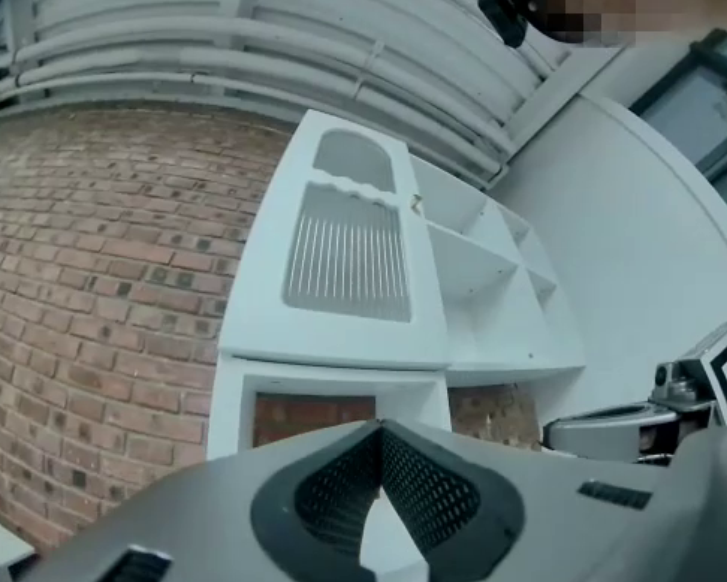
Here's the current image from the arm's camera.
- sensor-to-white cabinet door at pixel (349, 247) distance: 34.9 cm
- sensor-to-spot at pixel (362, 217) distance: 39.7 cm
- which nearer the spot at pixel (533, 292) vs the spot at pixel (482, 208): the spot at pixel (533, 292)
- the white cabinet door at pixel (349, 247) / the spot at pixel (533, 292) distance: 56.1 cm
- which farther the spot at pixel (201, 361) vs the spot at pixel (486, 389): the spot at pixel (486, 389)
- camera depth of the spot at pixel (567, 337): 61.3 cm
